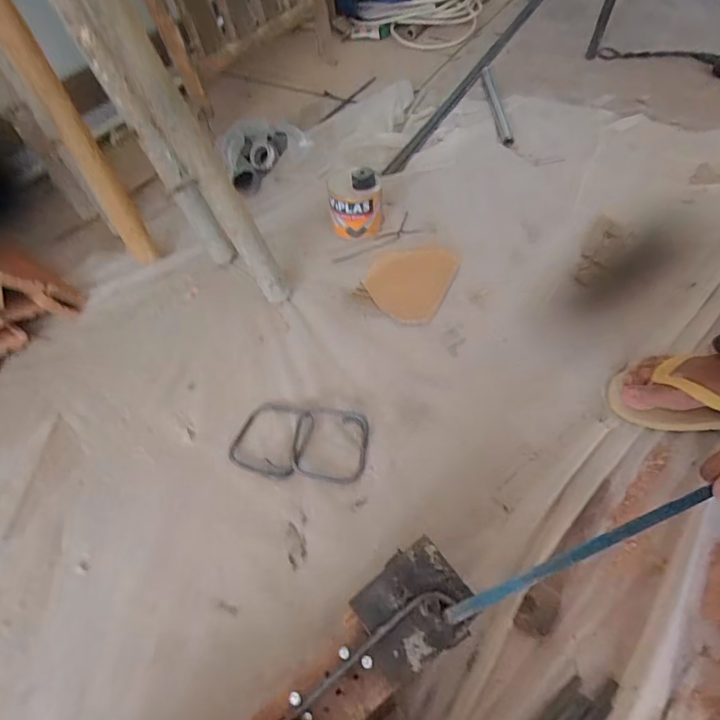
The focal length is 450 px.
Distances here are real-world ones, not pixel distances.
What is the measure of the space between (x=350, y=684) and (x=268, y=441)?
0.953 feet

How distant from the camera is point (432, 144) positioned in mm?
1008

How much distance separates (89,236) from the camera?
34.67 inches

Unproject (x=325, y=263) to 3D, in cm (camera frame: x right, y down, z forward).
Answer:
(-6.0, -16.9, 79.5)

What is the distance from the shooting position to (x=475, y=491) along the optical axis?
56.2 cm

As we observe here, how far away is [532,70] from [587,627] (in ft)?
4.401

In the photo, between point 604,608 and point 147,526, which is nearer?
point 604,608

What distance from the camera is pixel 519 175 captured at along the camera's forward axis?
93.6 centimetres

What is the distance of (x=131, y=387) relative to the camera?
2.176ft

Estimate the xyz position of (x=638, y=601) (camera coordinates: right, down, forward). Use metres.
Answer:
(0.295, 0.255, 0.482)

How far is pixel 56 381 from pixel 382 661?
0.595 metres

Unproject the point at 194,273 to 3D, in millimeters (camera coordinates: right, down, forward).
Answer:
(-291, -152, 798)

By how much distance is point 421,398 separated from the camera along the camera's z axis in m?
0.640

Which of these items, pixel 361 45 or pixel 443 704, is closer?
pixel 443 704

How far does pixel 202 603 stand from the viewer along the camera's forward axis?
50.5 centimetres

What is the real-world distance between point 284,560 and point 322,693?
16.4cm

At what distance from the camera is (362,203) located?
778mm

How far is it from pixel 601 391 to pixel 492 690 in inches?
15.31

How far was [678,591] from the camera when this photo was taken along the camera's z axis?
48.4 centimetres

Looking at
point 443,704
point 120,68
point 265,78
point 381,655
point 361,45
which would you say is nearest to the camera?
point 381,655

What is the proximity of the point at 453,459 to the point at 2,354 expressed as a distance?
27.07 inches

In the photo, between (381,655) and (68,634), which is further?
(68,634)

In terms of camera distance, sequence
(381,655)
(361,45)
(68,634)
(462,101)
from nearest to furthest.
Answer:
(381,655), (68,634), (462,101), (361,45)
